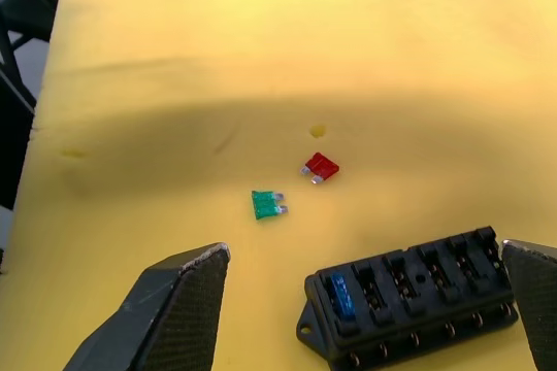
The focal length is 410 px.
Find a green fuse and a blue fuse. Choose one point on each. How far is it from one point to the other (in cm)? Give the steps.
Green fuse: at (264, 201), depth ≈ 24.1 cm
Blue fuse: at (347, 311), depth ≈ 17.5 cm
Difference in the image plane ≈ 6.9 cm
Depth difference = 24.1 - 17.5 = 6.6 cm
Straight-line distance = √(difference in the image plane² + depth difference²) = √(6.9² + 6.6²) = 9.5 cm
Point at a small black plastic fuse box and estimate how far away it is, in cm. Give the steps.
Location: (379, 311)
Edge pixels: (387, 254), (416, 356)
Size in the image = √((416 - 387)² + (356 - 254)²) = 106 px
Physical size ≈ 4.9 cm
Distance = focal length · physical size / size in the image = 410 · 4.9 / 106 = 19.0 cm
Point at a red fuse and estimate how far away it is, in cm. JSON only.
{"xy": [320, 165], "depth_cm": 26.0}
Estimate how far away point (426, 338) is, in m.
0.19
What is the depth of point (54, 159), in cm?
25.7
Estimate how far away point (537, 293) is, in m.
0.09
